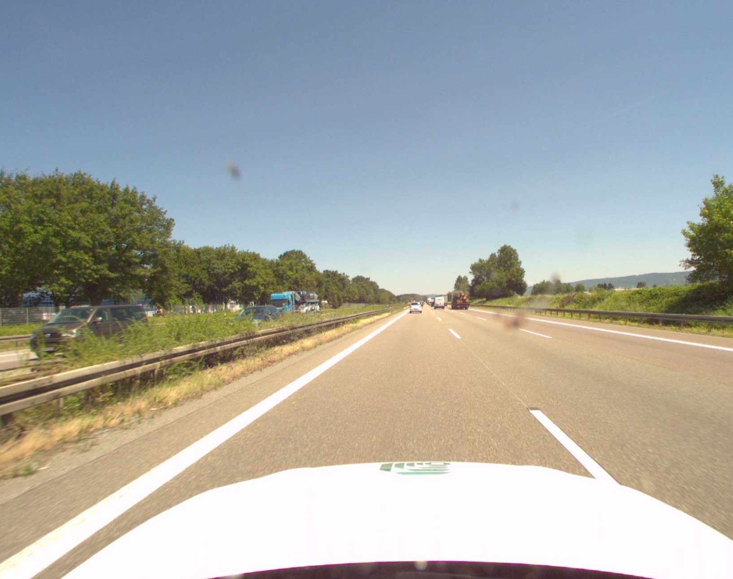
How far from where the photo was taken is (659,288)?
2944 centimetres

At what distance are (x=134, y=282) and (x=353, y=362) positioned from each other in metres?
50.9

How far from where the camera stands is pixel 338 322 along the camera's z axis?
25858 millimetres

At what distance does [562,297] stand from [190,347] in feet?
167

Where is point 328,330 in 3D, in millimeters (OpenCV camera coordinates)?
(-1847, 2125, 22843)

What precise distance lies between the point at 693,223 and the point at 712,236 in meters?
2.80

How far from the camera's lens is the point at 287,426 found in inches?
217

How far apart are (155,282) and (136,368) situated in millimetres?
58675

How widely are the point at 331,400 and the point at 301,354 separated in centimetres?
680

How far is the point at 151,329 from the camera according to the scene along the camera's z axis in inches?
321

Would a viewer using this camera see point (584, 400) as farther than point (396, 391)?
No

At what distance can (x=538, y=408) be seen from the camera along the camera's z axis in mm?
5757

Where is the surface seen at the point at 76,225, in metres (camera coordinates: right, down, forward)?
(-30.94, -6.76, 50.41)

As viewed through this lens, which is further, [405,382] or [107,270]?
[107,270]

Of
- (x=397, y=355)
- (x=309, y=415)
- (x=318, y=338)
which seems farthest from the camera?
(x=318, y=338)

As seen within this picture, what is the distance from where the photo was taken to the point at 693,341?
14.0 metres

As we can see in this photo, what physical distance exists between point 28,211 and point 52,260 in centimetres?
515

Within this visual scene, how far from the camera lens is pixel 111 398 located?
663 centimetres

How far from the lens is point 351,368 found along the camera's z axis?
1001cm

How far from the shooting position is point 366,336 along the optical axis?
1949 centimetres

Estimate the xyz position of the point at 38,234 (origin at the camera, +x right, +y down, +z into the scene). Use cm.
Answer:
(-3222, -530, 4673)

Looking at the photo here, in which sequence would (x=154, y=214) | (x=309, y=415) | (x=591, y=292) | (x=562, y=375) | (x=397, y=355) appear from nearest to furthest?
(x=309, y=415) → (x=562, y=375) → (x=397, y=355) → (x=591, y=292) → (x=154, y=214)
